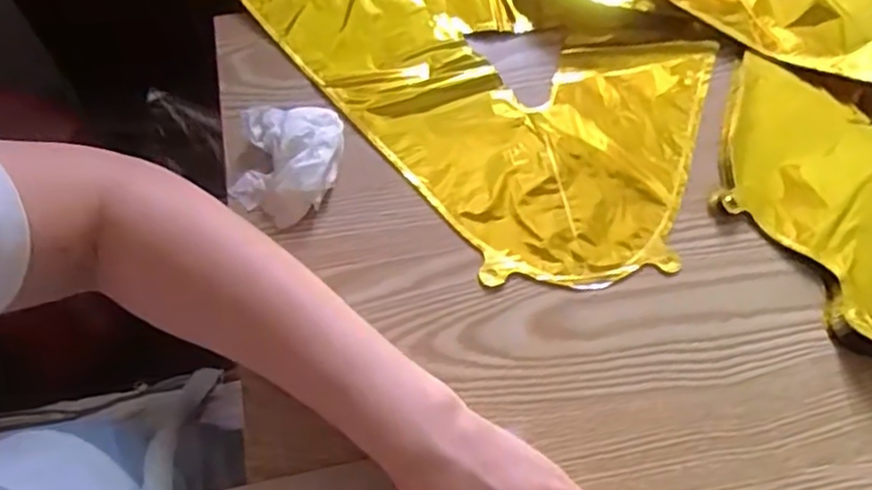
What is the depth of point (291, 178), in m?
0.408
